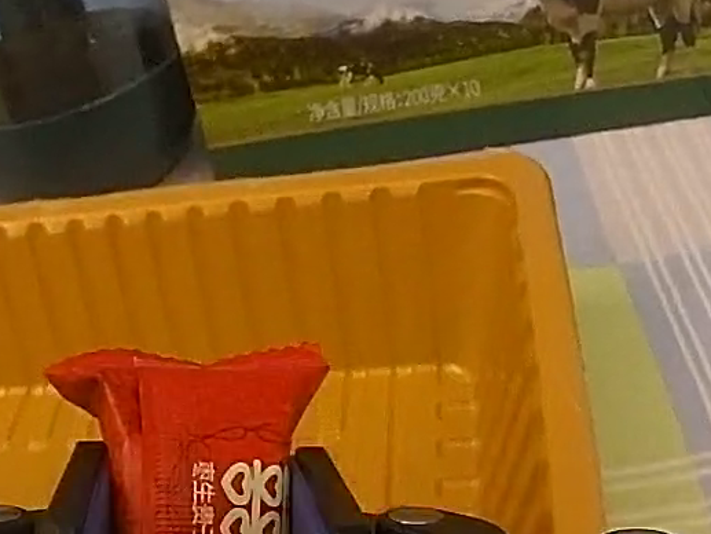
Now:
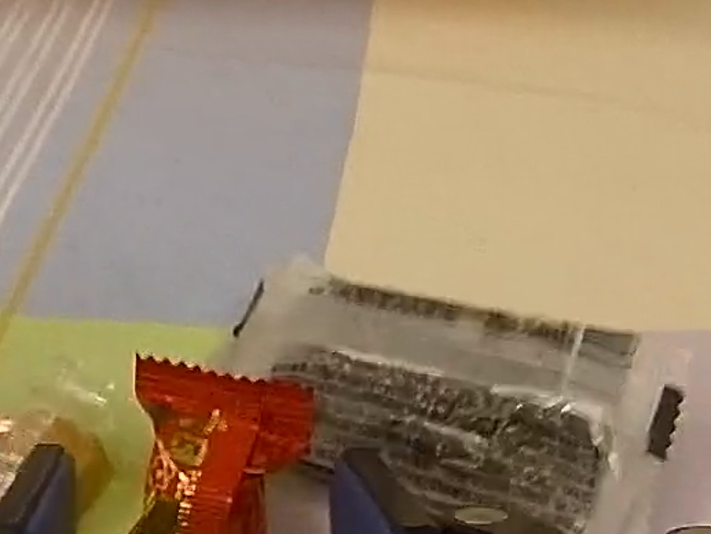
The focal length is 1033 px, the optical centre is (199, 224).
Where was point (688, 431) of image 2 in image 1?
out of view
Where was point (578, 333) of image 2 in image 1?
out of view
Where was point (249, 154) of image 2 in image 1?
out of view
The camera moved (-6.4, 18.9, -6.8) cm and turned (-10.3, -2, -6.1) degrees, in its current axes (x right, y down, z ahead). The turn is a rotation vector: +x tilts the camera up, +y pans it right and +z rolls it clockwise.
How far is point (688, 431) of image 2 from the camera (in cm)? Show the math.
Match in image 1: out of view, so can't triangulate
Depth by eye ≈ 18.3 cm
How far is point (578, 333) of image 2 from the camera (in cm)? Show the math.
Match in image 1: out of view, so can't triangulate
Depth by eye ≈ 17.8 cm
